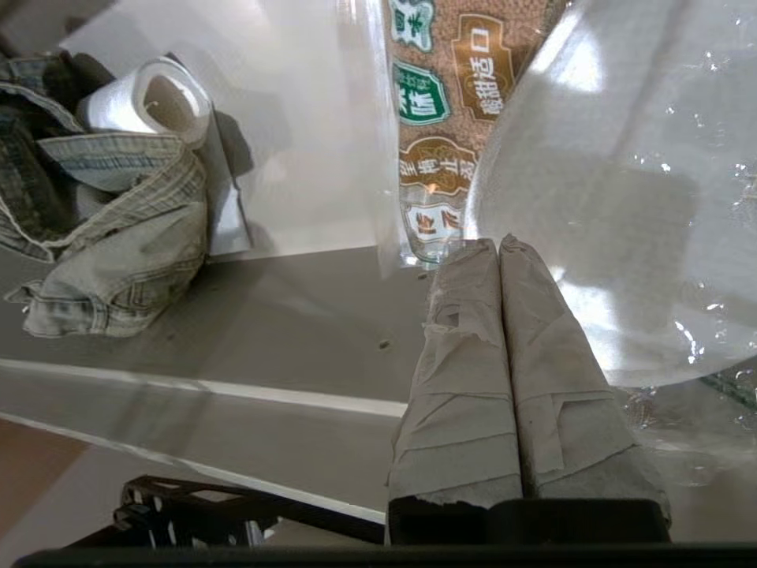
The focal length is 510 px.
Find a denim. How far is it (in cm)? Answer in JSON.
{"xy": [83, 199], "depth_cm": 38.2}
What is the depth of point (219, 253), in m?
0.493
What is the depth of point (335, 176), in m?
0.384
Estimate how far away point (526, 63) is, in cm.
19.8
